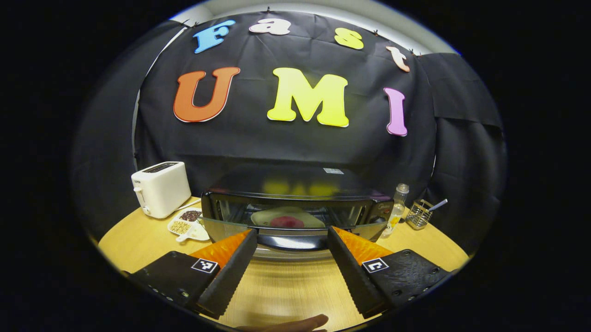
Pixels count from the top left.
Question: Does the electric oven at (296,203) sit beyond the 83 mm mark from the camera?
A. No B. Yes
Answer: B. Yes

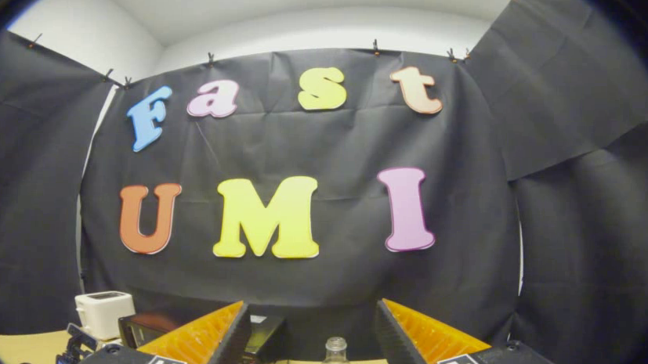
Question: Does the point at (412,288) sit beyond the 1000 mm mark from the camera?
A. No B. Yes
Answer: A. No

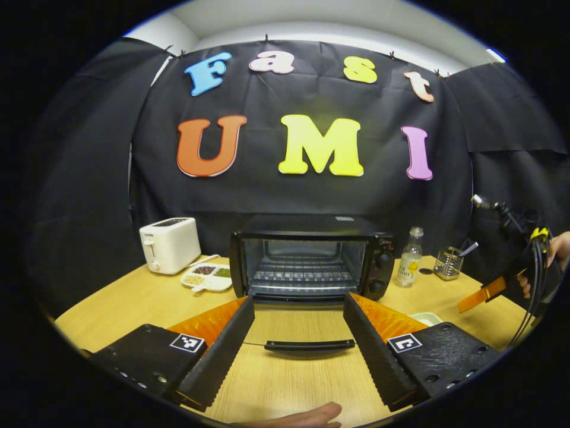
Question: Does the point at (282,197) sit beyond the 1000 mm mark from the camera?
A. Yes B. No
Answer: B. No

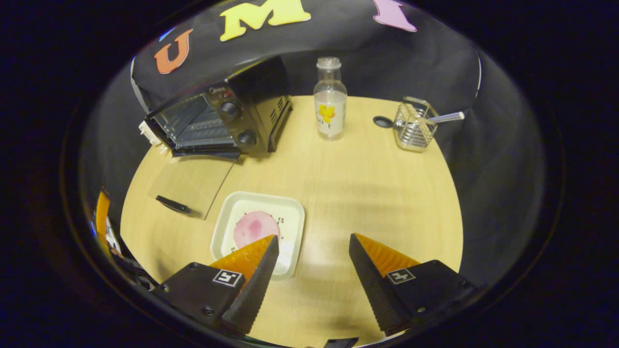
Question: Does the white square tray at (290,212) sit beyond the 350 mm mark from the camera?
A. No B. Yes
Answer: A. No

